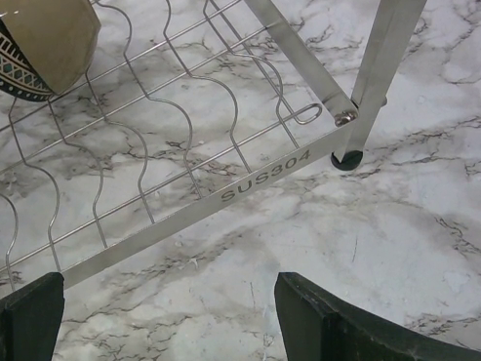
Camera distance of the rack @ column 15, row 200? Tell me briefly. About 36.0 cm from the camera.
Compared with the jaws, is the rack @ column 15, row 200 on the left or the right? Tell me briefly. Left for the rack @ column 15, row 200.
